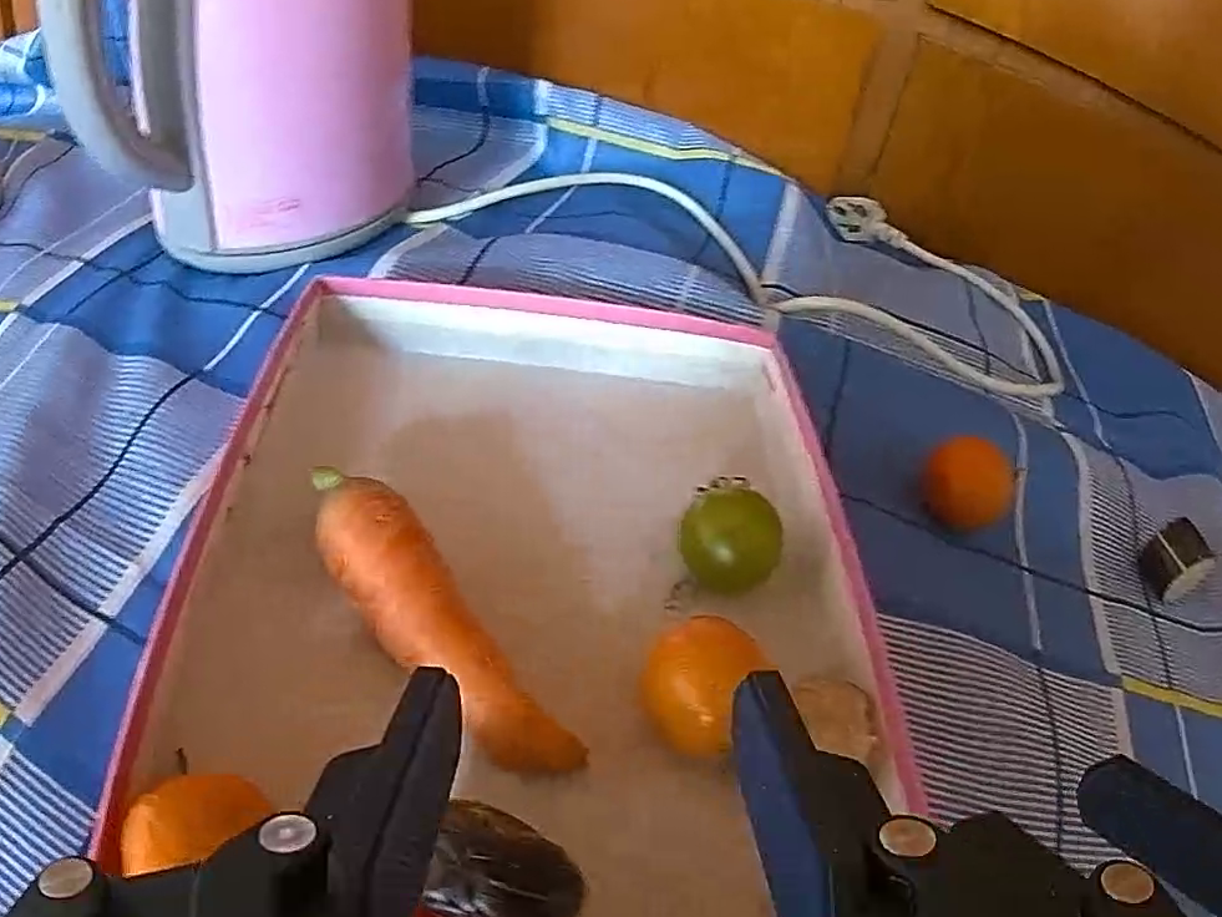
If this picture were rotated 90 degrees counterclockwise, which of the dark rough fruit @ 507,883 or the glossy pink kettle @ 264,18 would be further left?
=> the glossy pink kettle
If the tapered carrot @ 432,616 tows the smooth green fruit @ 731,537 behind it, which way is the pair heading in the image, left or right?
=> left
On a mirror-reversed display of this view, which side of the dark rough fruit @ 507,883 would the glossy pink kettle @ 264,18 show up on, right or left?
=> right
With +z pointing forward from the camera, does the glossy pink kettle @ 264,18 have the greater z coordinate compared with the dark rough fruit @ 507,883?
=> yes
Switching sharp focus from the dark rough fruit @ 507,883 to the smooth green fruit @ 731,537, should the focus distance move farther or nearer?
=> farther
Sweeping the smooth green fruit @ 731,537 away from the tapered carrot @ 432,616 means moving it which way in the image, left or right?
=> right
